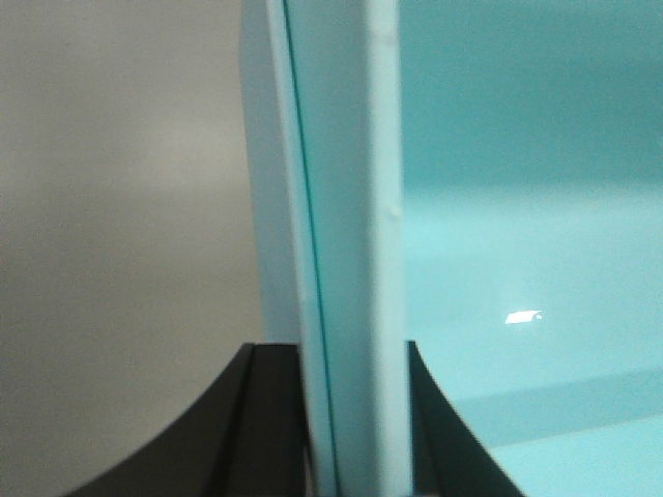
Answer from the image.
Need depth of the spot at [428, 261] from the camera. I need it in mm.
232
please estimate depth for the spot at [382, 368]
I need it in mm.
72
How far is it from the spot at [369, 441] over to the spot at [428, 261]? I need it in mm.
167
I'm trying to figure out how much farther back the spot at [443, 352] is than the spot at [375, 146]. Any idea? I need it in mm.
161
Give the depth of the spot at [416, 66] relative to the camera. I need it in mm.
219
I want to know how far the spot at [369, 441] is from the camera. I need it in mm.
70
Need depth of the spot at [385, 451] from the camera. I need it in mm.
67
